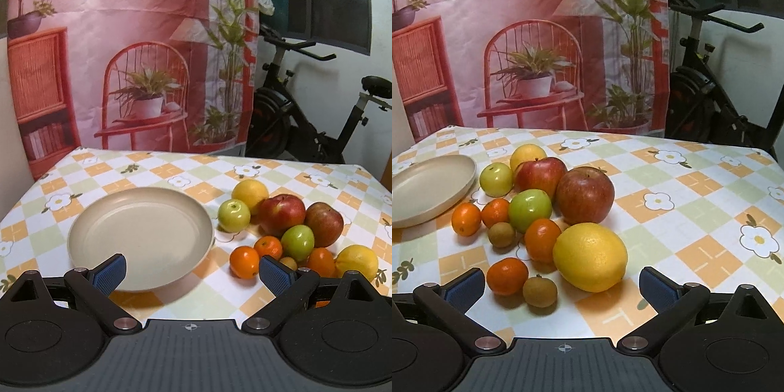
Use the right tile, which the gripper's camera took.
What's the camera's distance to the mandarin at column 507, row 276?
196mm
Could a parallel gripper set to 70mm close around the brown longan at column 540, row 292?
yes
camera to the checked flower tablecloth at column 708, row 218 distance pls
263mm
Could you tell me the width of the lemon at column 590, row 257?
62mm
